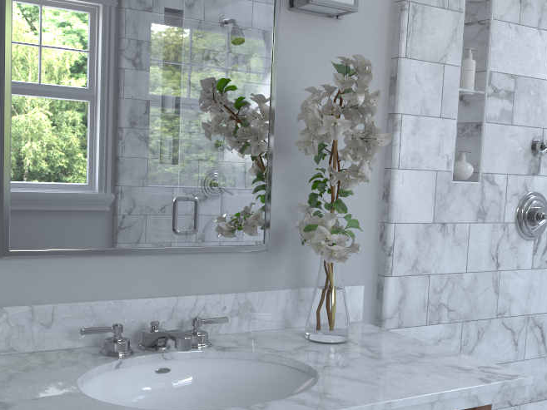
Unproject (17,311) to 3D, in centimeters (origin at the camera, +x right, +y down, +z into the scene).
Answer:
(-58, 24, 166)

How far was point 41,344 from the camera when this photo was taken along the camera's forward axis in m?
1.69

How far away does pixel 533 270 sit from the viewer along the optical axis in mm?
4563

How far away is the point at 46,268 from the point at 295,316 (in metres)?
0.71

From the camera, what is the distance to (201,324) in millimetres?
1908

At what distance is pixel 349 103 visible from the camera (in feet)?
5.72

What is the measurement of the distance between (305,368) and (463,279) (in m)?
3.19

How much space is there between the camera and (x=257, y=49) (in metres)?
1.93

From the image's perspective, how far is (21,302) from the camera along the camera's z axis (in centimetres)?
168

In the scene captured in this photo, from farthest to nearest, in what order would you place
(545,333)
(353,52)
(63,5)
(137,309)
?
(545,333)
(353,52)
(137,309)
(63,5)

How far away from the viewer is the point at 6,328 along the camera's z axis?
1.64 m

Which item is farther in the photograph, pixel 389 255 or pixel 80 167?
pixel 389 255

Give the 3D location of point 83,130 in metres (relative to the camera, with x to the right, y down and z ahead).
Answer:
(-0.44, -0.17, 1.70)

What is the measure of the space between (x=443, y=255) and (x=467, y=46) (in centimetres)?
167

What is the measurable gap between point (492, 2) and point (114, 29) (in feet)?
14.1

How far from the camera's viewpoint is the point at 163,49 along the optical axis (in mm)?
1795

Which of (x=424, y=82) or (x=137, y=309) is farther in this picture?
(x=424, y=82)

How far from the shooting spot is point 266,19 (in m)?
1.94

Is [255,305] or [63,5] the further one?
[255,305]

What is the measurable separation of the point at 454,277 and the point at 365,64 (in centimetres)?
328

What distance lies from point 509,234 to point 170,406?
3.48m

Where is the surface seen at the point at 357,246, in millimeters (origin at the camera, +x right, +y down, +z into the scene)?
(202, 100, 1770)

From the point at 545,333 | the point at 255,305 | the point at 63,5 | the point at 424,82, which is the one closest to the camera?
the point at 63,5
